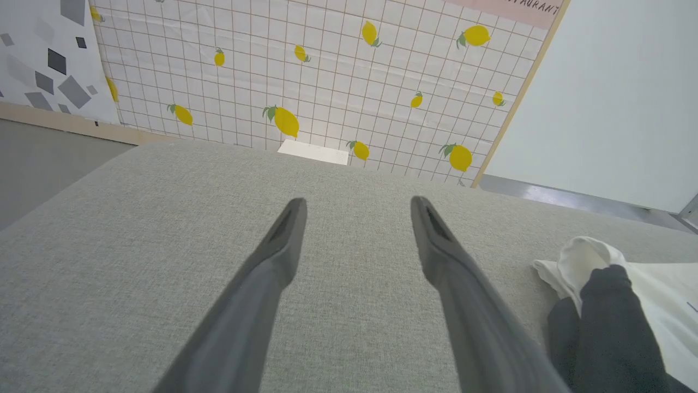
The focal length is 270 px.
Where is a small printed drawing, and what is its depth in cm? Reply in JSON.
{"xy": [280, 115], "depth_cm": 88.6}
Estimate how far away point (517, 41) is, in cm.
72.6
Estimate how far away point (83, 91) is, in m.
0.873
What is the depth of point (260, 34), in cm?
75.6
